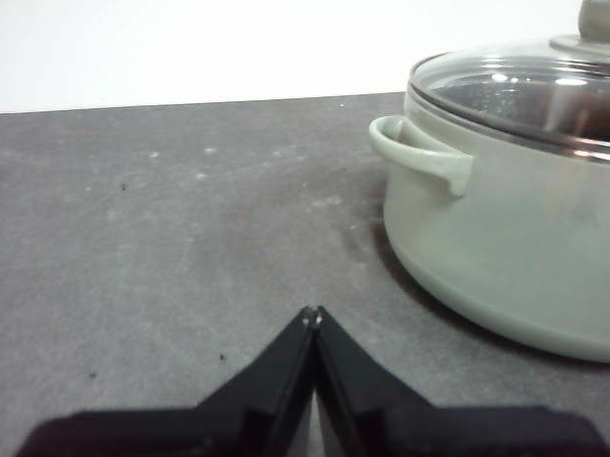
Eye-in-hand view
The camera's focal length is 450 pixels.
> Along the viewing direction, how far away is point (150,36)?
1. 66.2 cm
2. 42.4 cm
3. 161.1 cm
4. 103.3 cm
1
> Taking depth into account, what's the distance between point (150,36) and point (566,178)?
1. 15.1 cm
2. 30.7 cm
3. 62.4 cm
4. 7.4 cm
3
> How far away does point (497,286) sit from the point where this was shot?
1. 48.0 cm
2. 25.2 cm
2
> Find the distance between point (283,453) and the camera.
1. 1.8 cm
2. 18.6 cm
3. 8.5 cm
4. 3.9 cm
3
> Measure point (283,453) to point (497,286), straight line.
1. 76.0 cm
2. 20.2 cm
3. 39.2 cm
2
